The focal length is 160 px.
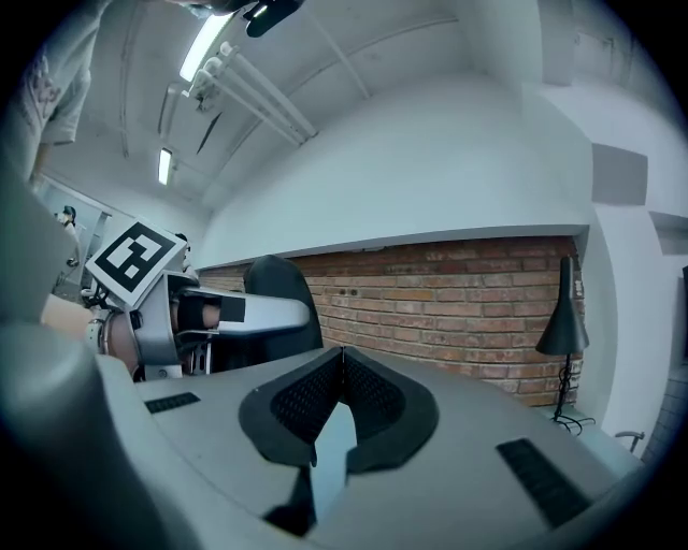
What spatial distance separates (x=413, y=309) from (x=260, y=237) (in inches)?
55.86

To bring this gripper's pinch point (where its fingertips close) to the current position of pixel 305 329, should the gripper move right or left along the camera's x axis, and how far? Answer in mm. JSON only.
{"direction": "left", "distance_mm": 31}

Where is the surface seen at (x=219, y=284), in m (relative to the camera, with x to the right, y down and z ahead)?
(-1.957, 0.178, 2.195)

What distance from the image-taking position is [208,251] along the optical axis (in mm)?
2728

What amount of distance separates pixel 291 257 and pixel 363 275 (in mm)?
614

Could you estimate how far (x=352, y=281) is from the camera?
88.9 centimetres

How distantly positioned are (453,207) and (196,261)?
492.4 cm

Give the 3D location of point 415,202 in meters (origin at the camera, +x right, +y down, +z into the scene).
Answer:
(0.317, -0.314, 0.661)

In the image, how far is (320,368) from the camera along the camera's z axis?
0.082m

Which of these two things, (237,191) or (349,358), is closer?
(349,358)

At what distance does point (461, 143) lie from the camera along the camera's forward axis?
586 millimetres

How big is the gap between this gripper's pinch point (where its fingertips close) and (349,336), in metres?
0.748

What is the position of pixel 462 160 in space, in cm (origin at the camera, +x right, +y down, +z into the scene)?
(54.9, -52.2, 56.8)

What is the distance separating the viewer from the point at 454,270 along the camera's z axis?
62.0 cm

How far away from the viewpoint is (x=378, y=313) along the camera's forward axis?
2.479 feet

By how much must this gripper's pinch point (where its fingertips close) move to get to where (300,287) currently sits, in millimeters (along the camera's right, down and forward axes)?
(-42, -37, 72)

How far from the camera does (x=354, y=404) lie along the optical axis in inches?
3.53

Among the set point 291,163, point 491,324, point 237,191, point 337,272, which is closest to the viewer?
point 491,324

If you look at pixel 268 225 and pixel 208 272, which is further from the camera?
pixel 208 272

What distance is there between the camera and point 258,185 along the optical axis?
1969 mm

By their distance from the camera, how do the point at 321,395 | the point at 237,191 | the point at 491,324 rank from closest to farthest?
1. the point at 321,395
2. the point at 491,324
3. the point at 237,191

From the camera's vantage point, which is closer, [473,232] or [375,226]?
[473,232]

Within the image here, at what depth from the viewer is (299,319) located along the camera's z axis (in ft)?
0.454

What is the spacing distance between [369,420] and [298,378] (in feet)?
0.171

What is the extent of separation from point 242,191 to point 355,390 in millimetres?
3303

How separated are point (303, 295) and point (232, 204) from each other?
10.946 feet

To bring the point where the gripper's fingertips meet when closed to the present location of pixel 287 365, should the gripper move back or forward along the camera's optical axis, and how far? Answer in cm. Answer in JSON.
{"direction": "back", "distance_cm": 3.1}
